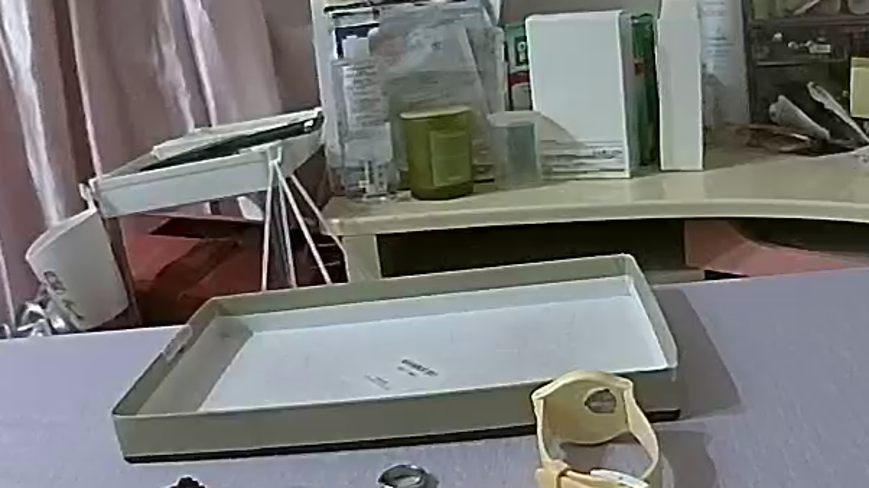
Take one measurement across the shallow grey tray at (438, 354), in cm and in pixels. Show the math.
Actual size ≈ 31.7 cm
Edges: (128, 388), (670, 332)
Size in the image = √((670 − 128)² + (388 − 332)²) = 545 px
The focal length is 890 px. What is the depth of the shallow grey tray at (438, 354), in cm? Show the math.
Distance = focal length × actual size / size in the image = 890 × 31.7 / 545 = 51.8 cm
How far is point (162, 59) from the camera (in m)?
1.238
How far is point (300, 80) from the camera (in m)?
1.246
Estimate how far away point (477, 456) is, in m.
0.419
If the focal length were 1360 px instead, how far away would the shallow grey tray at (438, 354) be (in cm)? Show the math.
Distance = focal length × actual size / size in the image = 1360 × 31.7 / 545 = 79.1 cm
